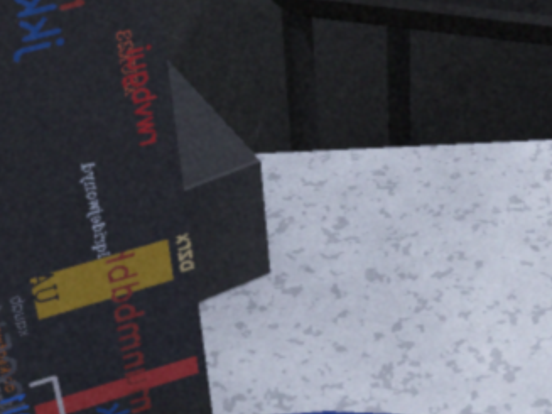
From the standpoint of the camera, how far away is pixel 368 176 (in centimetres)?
61.0

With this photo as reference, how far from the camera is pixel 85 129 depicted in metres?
0.43

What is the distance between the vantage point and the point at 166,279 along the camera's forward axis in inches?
18.50

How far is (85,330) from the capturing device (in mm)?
470
